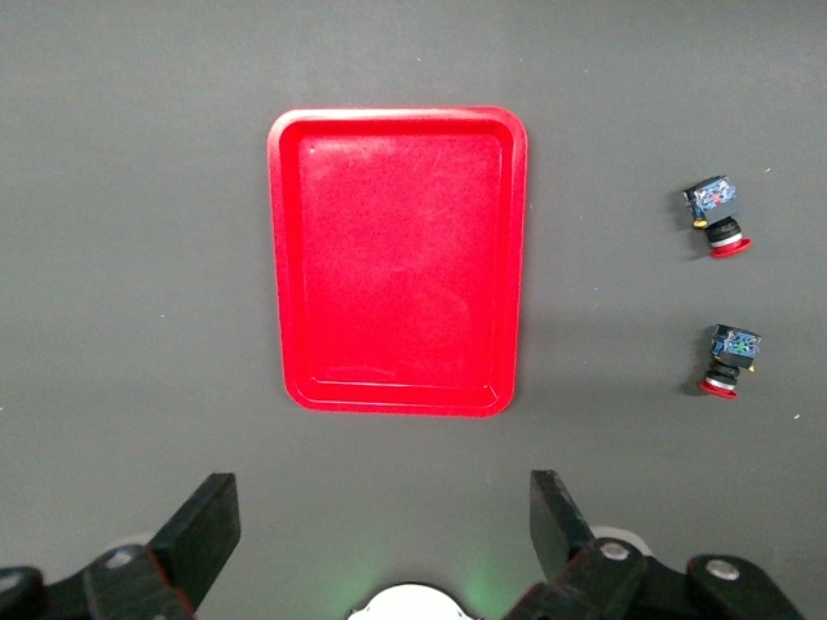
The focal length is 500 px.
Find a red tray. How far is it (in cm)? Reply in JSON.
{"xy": [397, 257], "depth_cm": 56.1}
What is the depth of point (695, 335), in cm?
55.6
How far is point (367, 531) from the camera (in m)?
0.658
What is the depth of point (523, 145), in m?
0.499
